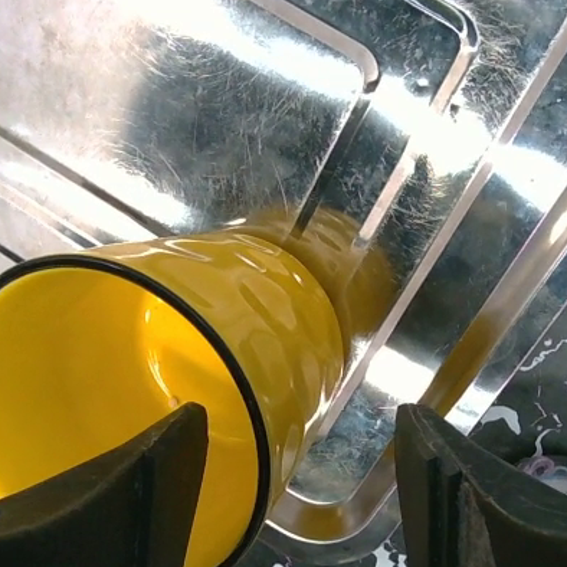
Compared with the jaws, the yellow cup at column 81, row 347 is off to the left.
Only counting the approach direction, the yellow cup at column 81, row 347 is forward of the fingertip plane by 3.0 centimetres.
